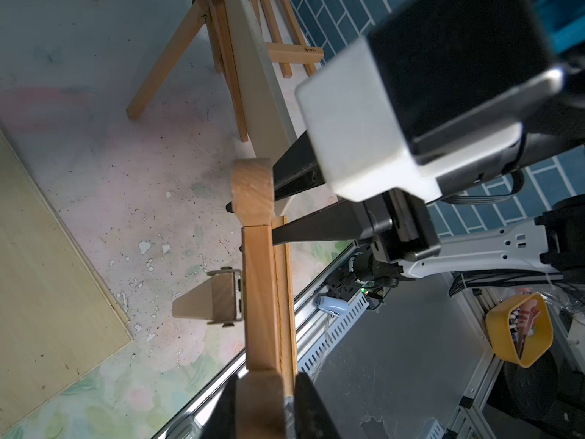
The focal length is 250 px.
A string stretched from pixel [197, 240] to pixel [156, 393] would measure 0.25 m.
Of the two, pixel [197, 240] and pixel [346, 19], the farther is pixel [346, 19].
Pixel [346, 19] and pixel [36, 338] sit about 0.91 m from each other.
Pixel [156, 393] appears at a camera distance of 0.38 m.
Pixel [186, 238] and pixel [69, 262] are 0.18 m apart.
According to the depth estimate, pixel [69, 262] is 0.36 m from the camera.
